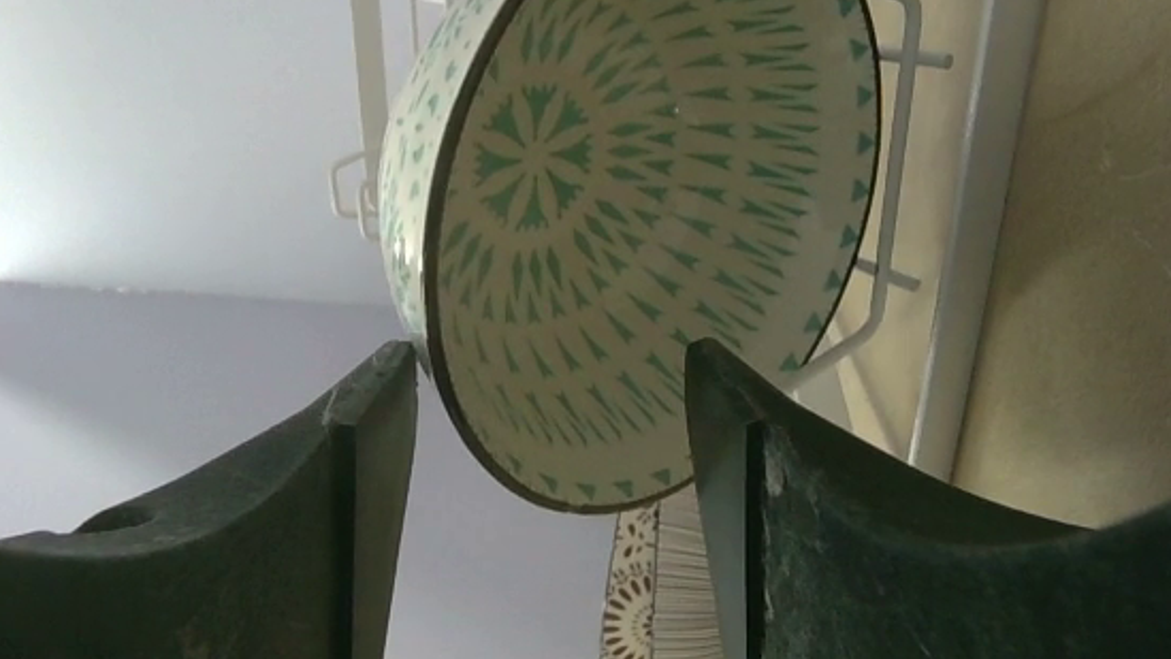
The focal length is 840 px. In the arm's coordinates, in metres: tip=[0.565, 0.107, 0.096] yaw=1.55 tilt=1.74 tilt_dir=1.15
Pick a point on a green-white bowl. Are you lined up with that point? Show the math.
Green-white bowl: at (632, 141)
Where the gripper would land, going straight down: (1021, 400)
Offset right in the image: about 0.055 m, after correcting for the viewing angle (in raw pixels, the point is left of the landing spot)
Offset up in the image: about -0.020 m, after correcting for the viewing angle (in raw pixels, the point is above the landing spot)
Image right, in the arm's axes = (cos(yaw), sin(yaw)) = (cos(1.55), sin(1.55)) = (0.021, 1.000)
Image up, in the arm's axes = (-sin(yaw), cos(yaw)) = (-1.000, 0.021)
Move = offset right * image right + offset up * image up = 0.055 * (0.021, 1.000) + (-0.020) * (-1.000, 0.021) = (0.021, 0.055) m
New position = tip + move = (0.565, 0.107) + (0.021, 0.055) = (0.586, 0.162) m
Distance to move = sqrt(0.021^2 + 0.055^2) = 0.059 m
Lined up (within 0.02 m)? 0.059 >= 0.02, so no
